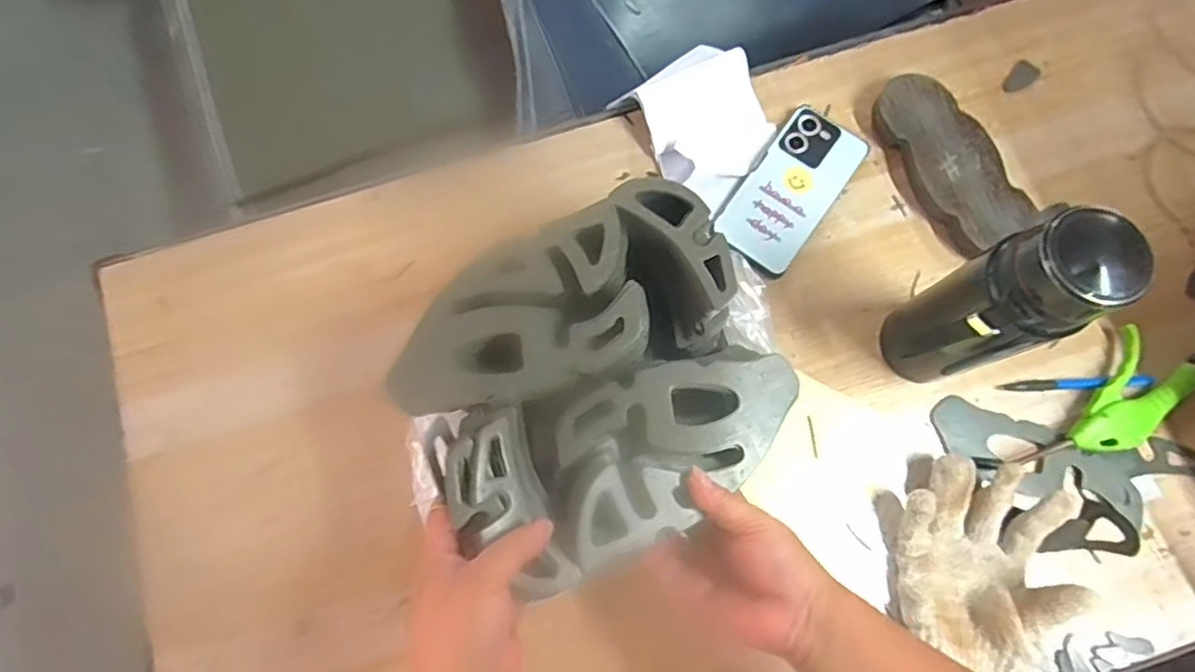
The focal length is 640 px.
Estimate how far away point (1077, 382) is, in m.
0.56
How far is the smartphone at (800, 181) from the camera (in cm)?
60.8
